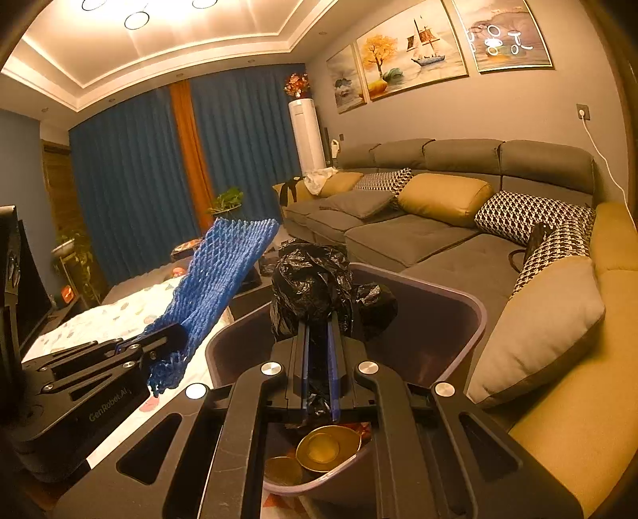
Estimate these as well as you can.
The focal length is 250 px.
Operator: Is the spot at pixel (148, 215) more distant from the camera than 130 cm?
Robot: yes
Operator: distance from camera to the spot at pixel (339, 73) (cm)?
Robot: 232.1 cm
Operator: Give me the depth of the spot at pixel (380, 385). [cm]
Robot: 6.8 cm
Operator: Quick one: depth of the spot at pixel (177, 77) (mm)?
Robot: 2104 mm
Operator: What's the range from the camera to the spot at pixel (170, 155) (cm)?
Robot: 253.0 cm
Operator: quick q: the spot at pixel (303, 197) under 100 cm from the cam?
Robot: no
